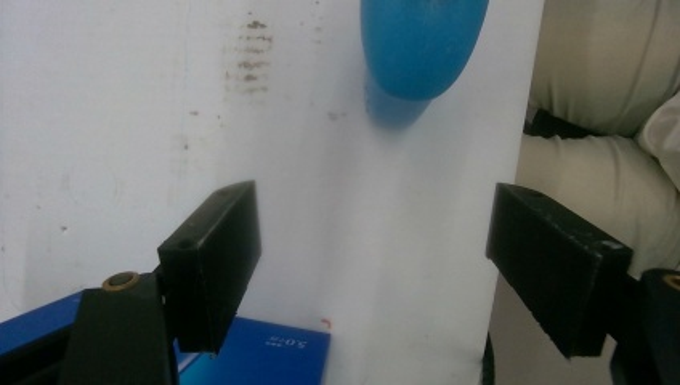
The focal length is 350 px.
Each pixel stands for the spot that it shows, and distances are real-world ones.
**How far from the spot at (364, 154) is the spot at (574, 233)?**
236 millimetres

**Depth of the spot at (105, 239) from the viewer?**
330 millimetres

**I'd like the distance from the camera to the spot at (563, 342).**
75 millimetres

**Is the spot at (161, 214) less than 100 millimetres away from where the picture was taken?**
no

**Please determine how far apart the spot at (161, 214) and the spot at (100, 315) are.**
292 millimetres

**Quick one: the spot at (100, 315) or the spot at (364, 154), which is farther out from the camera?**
the spot at (364, 154)

